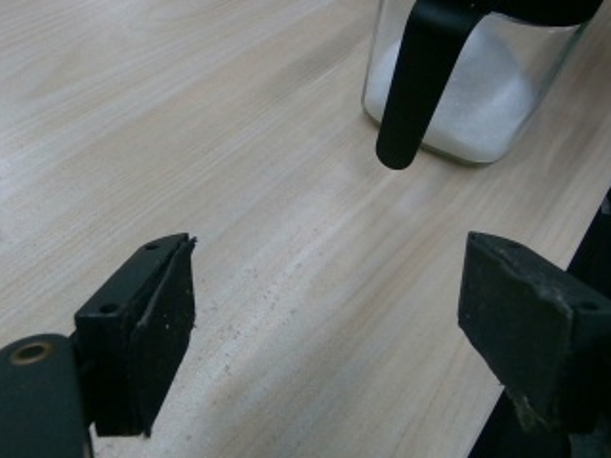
Operator: Does the gap between the lens and the jar at pixel (474, 86) exceed 300 millimetres?
Robot: no
Operator: From the camera's point of view, which is nearer: the spot at pixel (524, 266) or the spot at pixel (558, 210)?
Robot: the spot at pixel (524, 266)
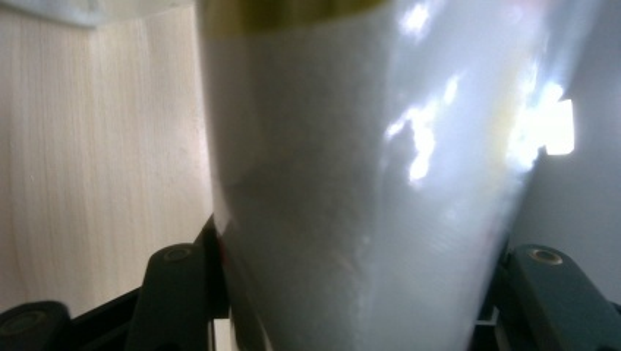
Operator: Does the gap between the lens and the spot at pixel (38, 205) exceed 300 millimetres?
Robot: no
Operator: From the camera's point of view, which is nearer: the spot at pixel (117, 261) or the spot at pixel (177, 189)?
Robot: the spot at pixel (117, 261)
